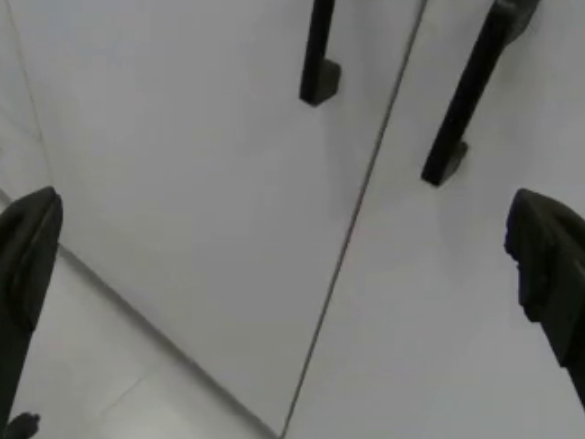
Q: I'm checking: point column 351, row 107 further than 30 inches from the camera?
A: nope
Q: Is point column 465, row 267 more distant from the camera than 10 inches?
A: yep
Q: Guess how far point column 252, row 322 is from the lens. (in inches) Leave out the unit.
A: 21.7
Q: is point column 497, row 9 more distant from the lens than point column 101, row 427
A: nope
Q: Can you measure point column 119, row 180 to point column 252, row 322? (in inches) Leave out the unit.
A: 7.6
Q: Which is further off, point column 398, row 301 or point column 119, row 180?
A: point column 119, row 180
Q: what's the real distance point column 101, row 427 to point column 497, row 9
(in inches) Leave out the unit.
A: 28.9
